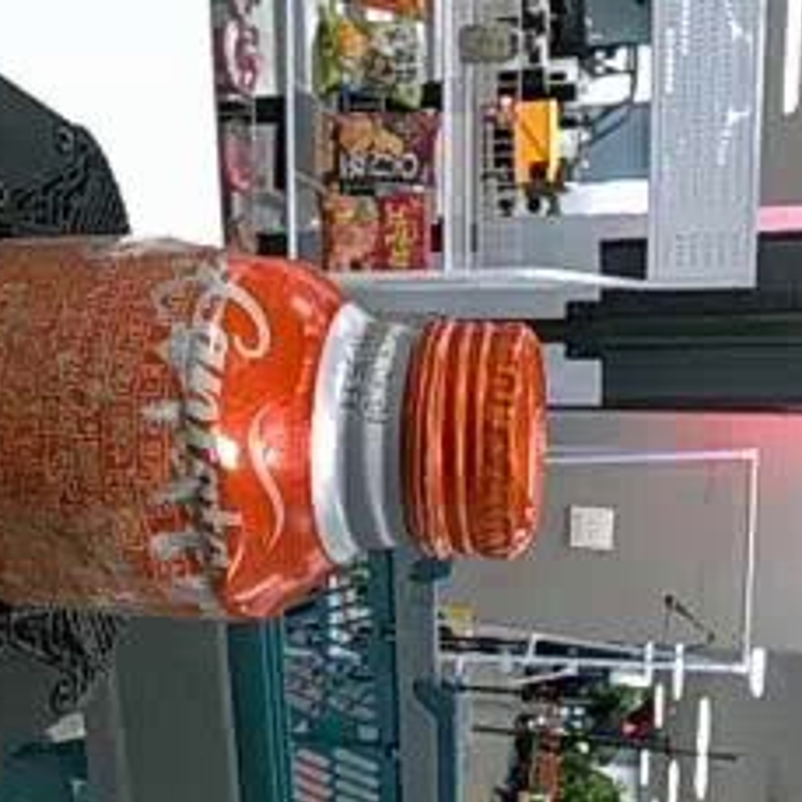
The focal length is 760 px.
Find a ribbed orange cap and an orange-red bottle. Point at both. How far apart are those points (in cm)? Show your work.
Ribbed orange cap: pixel (474, 393), depth: about 12.2 cm
Orange-red bottle: pixel (106, 425), depth: about 11.5 cm
Gap across the image: about 5.7 cm
Depth gap = 12.2 - 11.5 = 0.7 cm
Distance = sqrt(gap across the image^2 + depth gap^2) = sqrt(5.7^2 + 0.7^2) = 5.7 cm
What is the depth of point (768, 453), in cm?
212.5
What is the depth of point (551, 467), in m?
2.274
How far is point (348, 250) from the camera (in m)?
1.450
